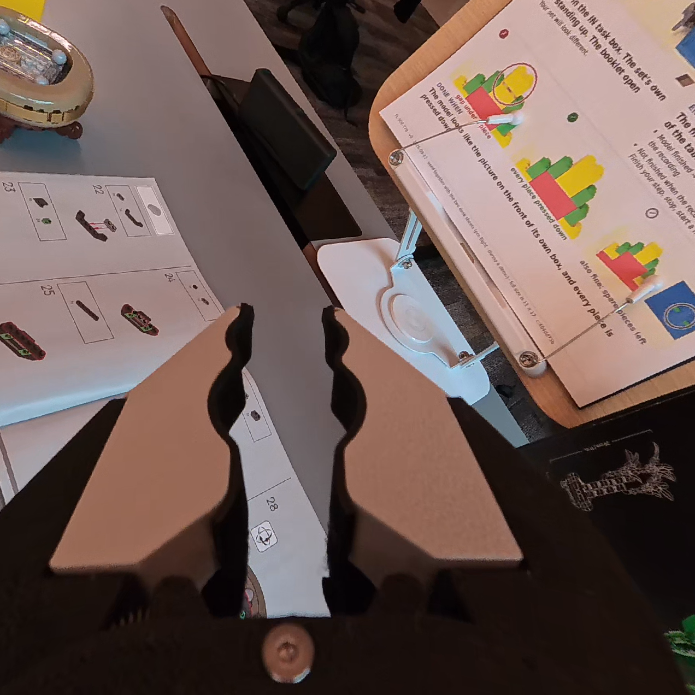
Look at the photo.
please estimate depth for the white stand at pixel (411, 320)
Give it in millimeters. Number only.
502
How far away does the open instruction booklet at pixel (55, 276) sit from the point where this was shot? Give it in millimeters. Number only.
286
Identify whichever of the surface at (228, 130) and the surface at (4, 348) lies farther from the camera.
surface at (228, 130)
How far back from the lens is the surface at (276, 407)? Give it in millimeters. Number only.
349
